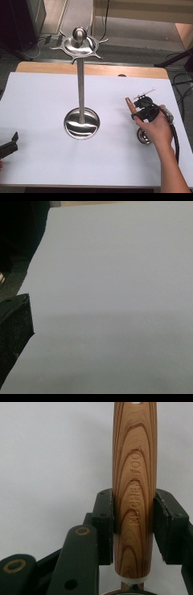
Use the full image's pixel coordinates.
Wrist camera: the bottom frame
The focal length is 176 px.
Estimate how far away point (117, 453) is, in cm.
9.1
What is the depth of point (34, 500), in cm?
13.8
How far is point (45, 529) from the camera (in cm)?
13.6
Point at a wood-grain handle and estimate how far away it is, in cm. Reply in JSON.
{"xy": [134, 482], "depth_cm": 9.0}
